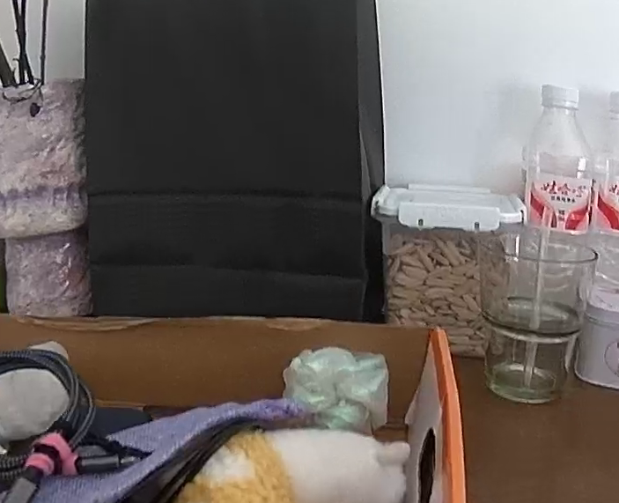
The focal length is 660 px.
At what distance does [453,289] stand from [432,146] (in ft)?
0.52

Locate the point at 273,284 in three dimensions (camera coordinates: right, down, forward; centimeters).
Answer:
(-3.0, 2.8, 54.9)

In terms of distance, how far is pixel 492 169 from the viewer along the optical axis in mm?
600

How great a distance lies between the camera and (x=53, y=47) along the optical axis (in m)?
0.67

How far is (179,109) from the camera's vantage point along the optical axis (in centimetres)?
54.5

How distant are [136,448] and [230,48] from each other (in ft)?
1.13

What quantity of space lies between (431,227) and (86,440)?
1.012 feet

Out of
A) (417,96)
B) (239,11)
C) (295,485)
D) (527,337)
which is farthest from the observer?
(417,96)

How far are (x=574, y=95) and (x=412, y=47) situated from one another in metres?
0.15

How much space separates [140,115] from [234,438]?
36.1cm

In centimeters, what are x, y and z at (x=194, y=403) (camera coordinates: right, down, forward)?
(-7.7, 10.1, 42.4)

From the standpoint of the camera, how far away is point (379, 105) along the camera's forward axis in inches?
22.80

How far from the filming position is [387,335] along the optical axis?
0.39 metres

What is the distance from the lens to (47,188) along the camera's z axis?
0.59 meters

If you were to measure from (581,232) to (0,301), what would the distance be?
0.59 m

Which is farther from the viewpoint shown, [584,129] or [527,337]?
[584,129]

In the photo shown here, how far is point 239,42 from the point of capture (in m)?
0.52

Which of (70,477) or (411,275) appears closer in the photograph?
(70,477)

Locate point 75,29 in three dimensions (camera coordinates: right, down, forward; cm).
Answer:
(-24.6, -25.4, 66.0)

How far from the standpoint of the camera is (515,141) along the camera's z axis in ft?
1.93

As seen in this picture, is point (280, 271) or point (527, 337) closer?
point (527, 337)

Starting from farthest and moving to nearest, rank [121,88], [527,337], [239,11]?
[121,88], [239,11], [527,337]

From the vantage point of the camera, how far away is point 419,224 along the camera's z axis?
50.1 cm
